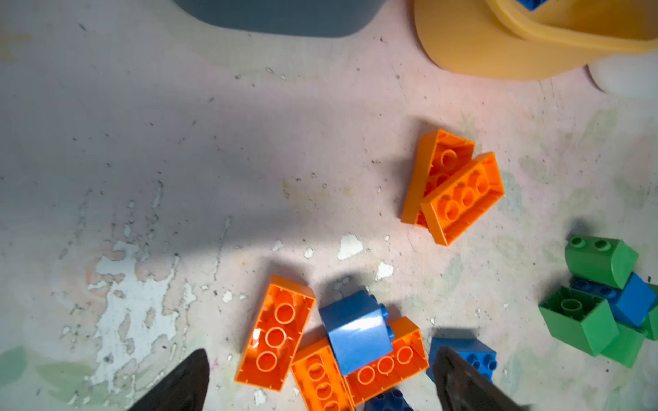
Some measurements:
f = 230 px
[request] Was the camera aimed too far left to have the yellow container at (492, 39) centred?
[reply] yes
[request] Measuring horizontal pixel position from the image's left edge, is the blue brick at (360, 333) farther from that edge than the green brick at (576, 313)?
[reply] no
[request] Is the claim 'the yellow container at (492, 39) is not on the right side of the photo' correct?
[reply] no
